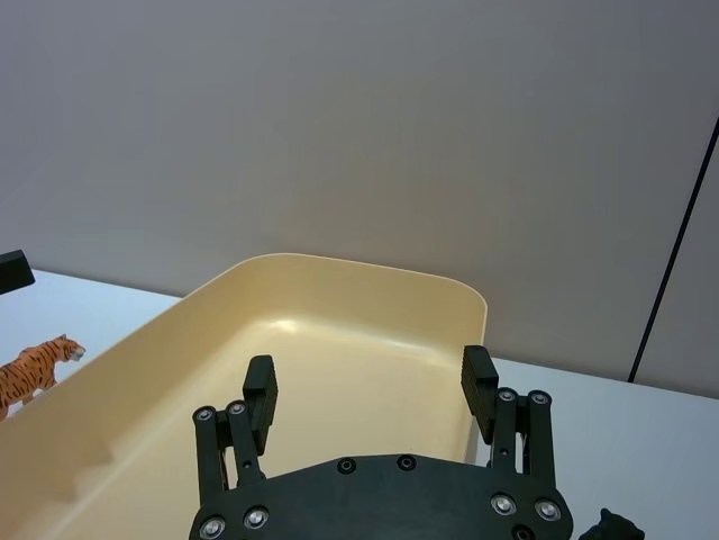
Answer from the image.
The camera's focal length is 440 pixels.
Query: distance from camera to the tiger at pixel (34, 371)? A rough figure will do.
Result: 35 cm
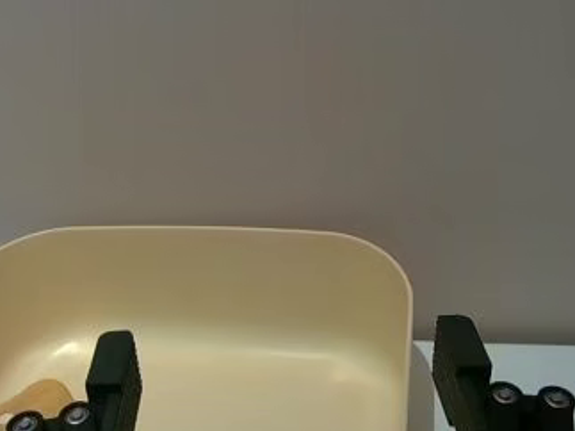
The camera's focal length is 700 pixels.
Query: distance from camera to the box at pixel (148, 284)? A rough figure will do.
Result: 41 cm
